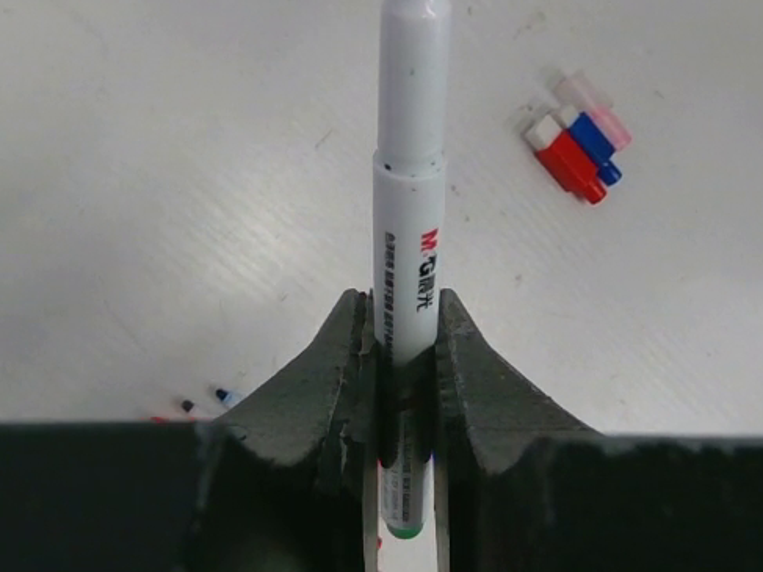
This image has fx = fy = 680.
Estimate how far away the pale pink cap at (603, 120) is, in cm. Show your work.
Real span: about 4.1 cm
Edges: (564, 79), (627, 145)
Span in pixels = sqrt((627 - 564)^2 + (145 - 79)^2) = 91 px
Distance = focal length * real span / span in pixels = 680 * 4.1 / 91 = 30.6 cm
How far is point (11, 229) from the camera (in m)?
0.204
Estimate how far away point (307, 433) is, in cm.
7.6
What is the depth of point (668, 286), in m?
0.301
